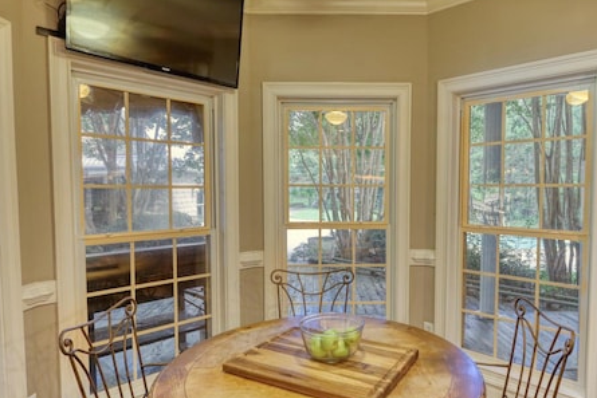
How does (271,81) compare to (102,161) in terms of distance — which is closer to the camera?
(102,161)

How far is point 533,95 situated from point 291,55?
1585 mm

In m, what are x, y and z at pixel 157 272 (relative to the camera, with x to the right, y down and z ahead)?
(-0.85, 0.46, 2.56)

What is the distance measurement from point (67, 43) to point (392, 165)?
1972 mm

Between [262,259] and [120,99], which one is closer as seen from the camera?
[120,99]

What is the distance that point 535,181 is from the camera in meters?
2.32

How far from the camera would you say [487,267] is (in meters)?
2.56

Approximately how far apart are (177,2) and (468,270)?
2.47 m

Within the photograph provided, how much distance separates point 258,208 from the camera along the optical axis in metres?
2.84

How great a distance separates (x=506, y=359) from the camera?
8.15ft

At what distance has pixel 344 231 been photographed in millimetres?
2879

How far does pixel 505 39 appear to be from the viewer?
234 centimetres

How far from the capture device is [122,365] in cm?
247

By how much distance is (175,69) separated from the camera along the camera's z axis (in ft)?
7.91

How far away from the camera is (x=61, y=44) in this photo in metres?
2.11

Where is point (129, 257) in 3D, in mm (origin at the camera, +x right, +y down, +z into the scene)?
(-972, 348, 2451)

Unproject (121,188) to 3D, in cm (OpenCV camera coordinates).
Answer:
(-100, -6, 241)

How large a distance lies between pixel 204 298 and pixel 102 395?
765 millimetres

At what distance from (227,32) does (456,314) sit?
2410mm

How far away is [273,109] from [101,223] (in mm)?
1271

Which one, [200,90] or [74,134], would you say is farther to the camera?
[200,90]
